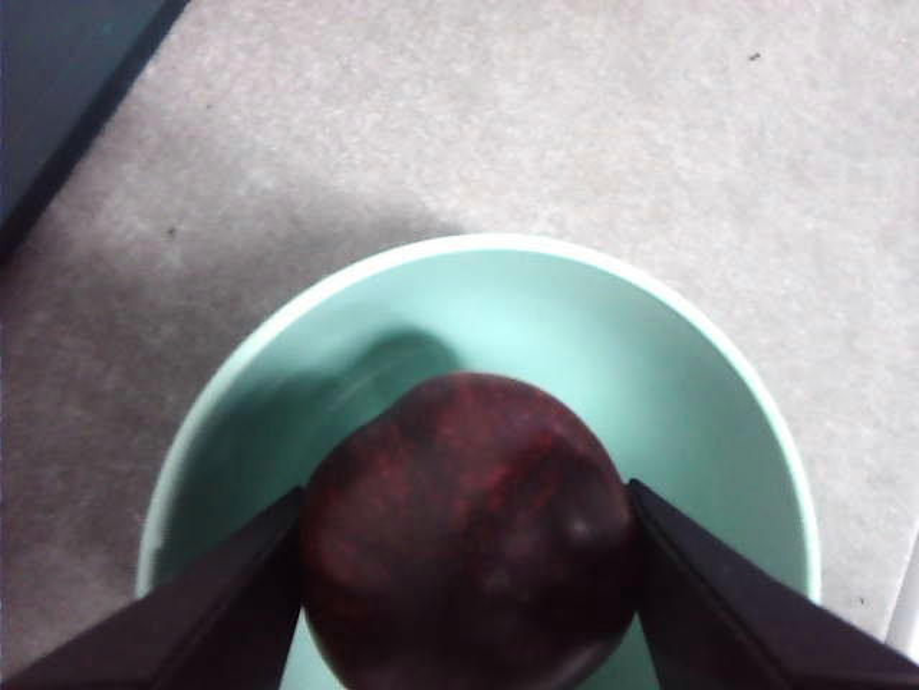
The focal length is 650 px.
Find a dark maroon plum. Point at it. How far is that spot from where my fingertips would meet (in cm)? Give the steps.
Where the fingertips would meet: at (475, 502), depth ≈ 12.3 cm
Dark maroon plum: at (467, 525), depth ≈ 8.8 cm
Forward = object depth - fingertip depth = 8.8 - 12.3 = -3.5 cm
Right of the fingertips ≈ -0.1 cm
Down from the fingertips ≈ -0.5 cm
Distance = √(forward² + right² + down²) = √((-3.5)² + (-0.1)² + (-0.5)²) = 3.5 cm
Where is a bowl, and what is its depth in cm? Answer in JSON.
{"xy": [553, 315], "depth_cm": 14.7}
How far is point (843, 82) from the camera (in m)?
0.212
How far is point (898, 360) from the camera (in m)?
0.202
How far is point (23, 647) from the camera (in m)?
0.145
